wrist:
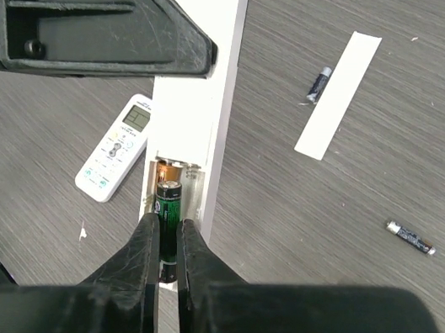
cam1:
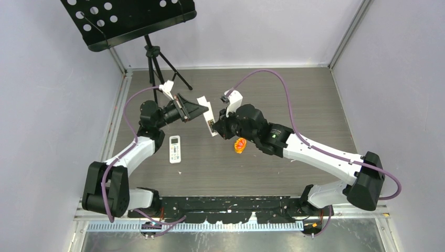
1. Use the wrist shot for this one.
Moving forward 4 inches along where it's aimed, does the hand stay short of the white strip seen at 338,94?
yes
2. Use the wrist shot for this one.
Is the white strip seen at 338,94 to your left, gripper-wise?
no
